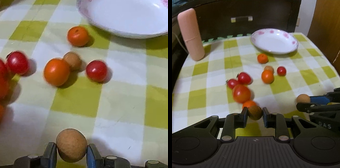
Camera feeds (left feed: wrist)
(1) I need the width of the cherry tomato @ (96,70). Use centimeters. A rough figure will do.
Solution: About 3 centimeters.
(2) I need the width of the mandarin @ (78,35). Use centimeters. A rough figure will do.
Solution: About 3 centimeters.
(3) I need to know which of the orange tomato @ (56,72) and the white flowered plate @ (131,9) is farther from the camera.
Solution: The white flowered plate.
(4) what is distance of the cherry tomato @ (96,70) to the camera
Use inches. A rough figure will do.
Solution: About 9 inches.
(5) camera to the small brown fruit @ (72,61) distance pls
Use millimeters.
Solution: About 247 millimeters.
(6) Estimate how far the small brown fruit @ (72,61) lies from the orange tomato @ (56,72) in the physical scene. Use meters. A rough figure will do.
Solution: About 0.03 meters.
